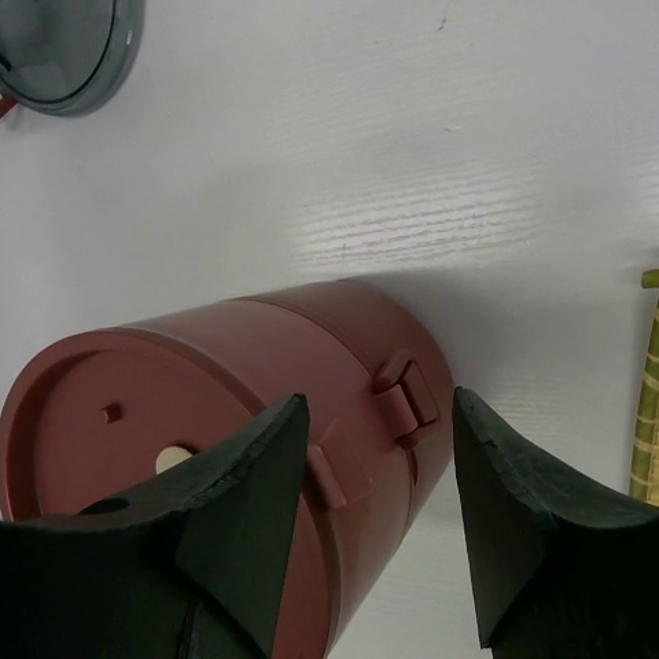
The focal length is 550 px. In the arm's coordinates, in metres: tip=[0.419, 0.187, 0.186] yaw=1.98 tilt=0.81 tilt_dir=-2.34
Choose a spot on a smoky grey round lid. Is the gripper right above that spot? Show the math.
Smoky grey round lid: at (61, 55)
Where the gripper would land: (496, 330)
Gap right in the image ~ -0.278 m
Gap up in the image ~ 0.169 m
Image right, in the arm's axes = (cos(yaw), sin(yaw)) = (cos(1.98), sin(1.98)) = (-0.398, 0.917)
Image up, in the arm's axes = (-sin(yaw), cos(yaw)) = (-0.917, -0.398)
Move = gap right * image right + gap up * image up = -0.278 * (-0.398, 0.917) + 0.169 * (-0.917, -0.398) = (-0.044, -0.322) m
Goal = tip + move = (0.419, 0.187) + (-0.044, -0.322) = (0.375, -0.135) m
Distance to move = sqrt((-0.044)**2 + (-0.322)**2) = 0.325 m
Lined up (within 0.02 m)? 0.325 >= 0.02, so no
